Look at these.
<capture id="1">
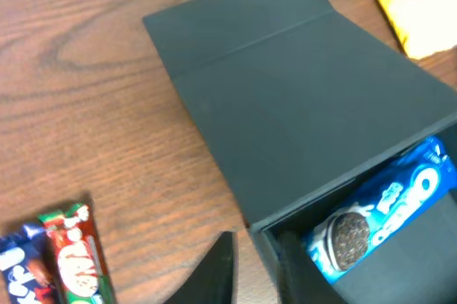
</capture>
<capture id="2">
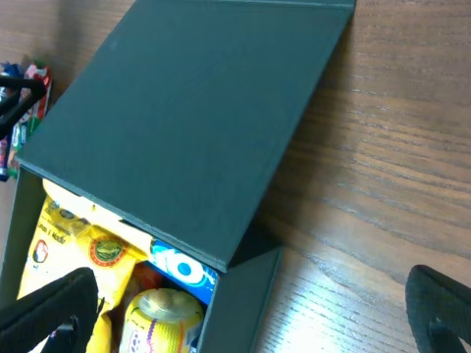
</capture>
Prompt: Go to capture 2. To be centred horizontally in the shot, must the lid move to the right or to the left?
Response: right

